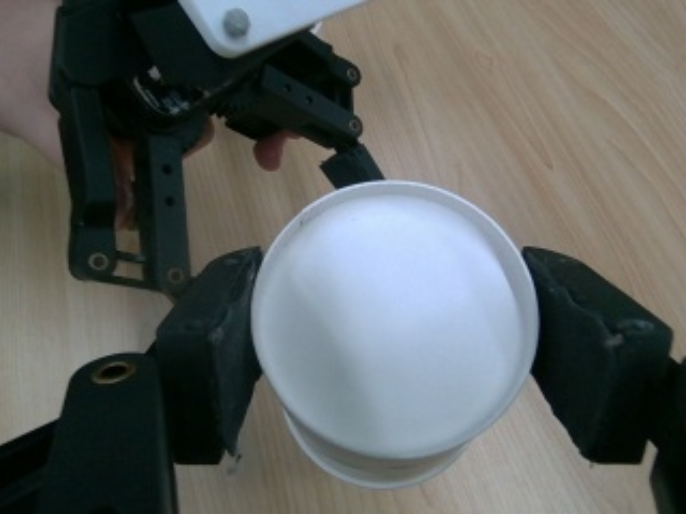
So how far away from us is the spot at <476, 43> in this picture? about 35.8 centimeters
depth from camera for the cup near <393, 330> about 8.3 centimeters
nearer the camera? the spot at <391, 22> or the spot at <273, 225> the spot at <273, 225>
Could you estimate how much farther the spot at <455, 148> is from the camera than the spot at <459, 223>? about 23.3 centimeters
In this image, is the spot at <352, 435> over 5.1 centimeters away from the camera? yes
